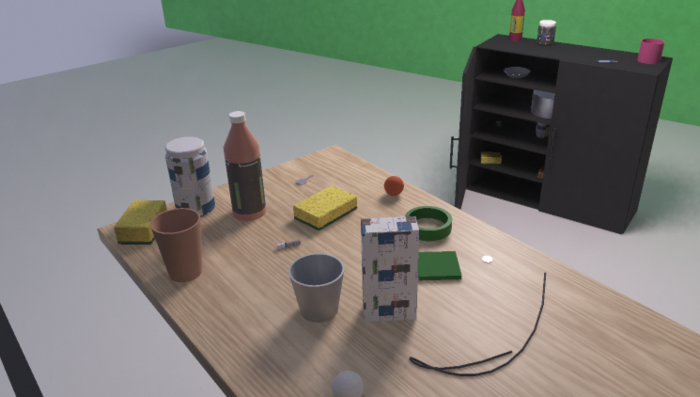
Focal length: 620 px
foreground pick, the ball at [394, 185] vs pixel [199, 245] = pixel [199, 245]
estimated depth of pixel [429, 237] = 1172 mm
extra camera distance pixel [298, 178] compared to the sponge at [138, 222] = 227 mm
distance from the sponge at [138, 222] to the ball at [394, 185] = 518 mm
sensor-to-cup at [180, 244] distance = 1038 mm
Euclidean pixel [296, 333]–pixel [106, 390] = 1401 mm
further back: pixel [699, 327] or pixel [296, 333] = pixel [699, 327]
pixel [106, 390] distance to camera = 2074 mm
